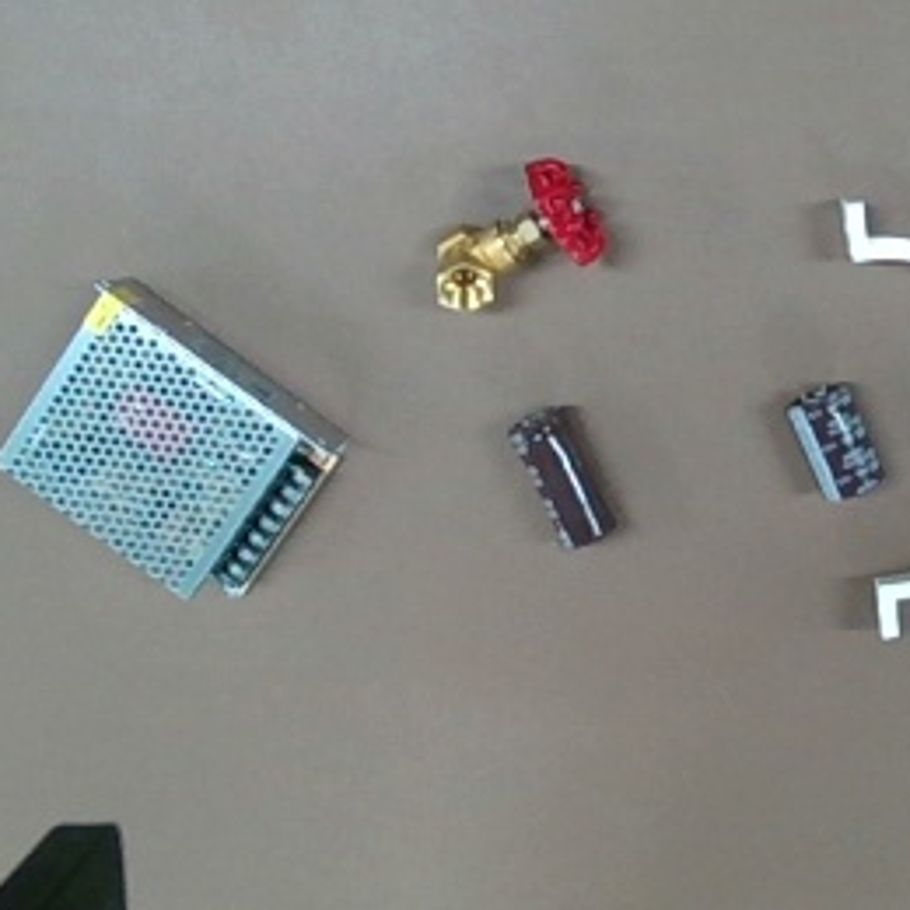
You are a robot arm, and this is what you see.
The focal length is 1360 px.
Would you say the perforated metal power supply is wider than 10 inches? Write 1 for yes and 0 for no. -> 0
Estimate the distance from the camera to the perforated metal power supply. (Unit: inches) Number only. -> 24.2
